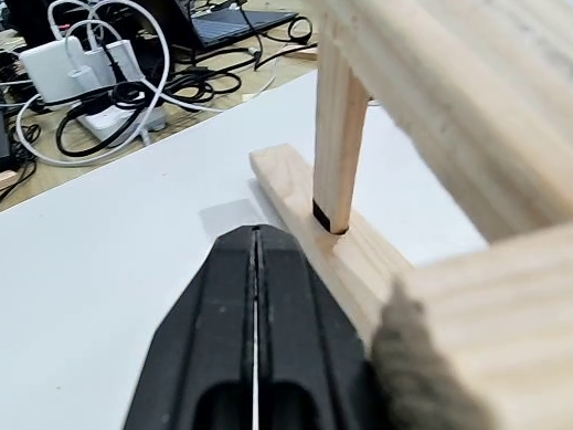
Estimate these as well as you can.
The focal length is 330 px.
depth to the crossbar at (339, 150): 155mm.
pixel (326, 255) observed depth: 186mm.
depth at pixel (451, 76): 84mm.
pixel (349, 145) range from camera: 152mm.
farther one between pixel (320, 301) and pixel (36, 385): Pixel (36, 385).
pixel (231, 285) camera distance: 66mm.
